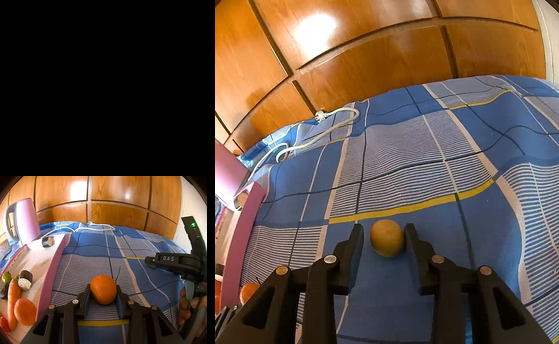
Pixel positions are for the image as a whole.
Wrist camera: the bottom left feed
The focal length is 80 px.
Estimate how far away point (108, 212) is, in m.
0.384
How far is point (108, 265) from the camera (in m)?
0.169
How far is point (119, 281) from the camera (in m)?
0.136
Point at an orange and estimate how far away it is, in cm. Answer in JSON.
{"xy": [103, 291], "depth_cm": 9.2}
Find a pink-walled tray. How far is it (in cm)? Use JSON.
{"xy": [51, 266], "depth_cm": 11.5}
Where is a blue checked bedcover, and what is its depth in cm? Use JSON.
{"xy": [129, 243], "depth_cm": 26.6}
